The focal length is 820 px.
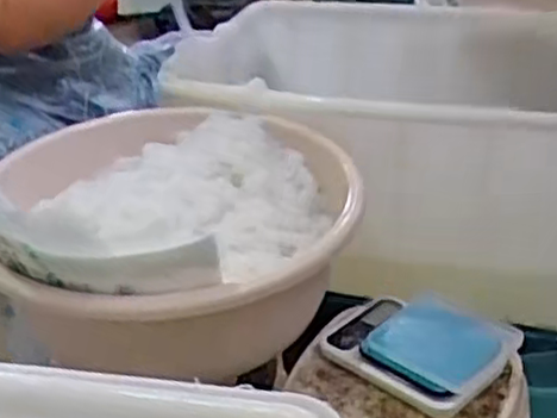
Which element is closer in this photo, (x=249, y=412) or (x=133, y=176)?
(x=249, y=412)

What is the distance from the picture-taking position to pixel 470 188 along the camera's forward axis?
1097mm

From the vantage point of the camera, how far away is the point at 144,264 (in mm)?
753

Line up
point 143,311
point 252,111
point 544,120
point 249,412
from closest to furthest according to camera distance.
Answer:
point 249,412 < point 143,311 < point 544,120 < point 252,111

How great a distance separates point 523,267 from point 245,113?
0.47m

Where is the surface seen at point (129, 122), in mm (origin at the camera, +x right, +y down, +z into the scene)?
(-188, -110, 1031)

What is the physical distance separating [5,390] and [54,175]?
0.56 meters

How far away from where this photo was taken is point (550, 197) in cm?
113.0

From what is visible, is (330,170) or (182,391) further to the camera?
(330,170)

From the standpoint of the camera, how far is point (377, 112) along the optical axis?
108.1 cm

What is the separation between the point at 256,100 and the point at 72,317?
44.1 centimetres

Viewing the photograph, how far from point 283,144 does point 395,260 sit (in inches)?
9.49

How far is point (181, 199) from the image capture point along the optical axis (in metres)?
0.96

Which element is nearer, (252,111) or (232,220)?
(232,220)

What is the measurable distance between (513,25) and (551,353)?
25.56 inches

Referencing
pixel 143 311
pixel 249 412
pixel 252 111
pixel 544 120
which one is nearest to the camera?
pixel 249 412

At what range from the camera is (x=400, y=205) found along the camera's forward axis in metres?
1.12

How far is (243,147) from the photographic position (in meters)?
1.07

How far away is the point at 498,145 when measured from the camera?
3.460 ft

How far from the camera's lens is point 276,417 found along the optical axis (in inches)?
23.07

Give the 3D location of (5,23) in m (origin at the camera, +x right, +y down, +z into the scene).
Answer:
(-0.433, -0.295, 1.287)

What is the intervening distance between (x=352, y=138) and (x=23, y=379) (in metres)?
0.59

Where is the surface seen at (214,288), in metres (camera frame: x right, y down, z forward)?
(-0.060, 0.075, 0.775)
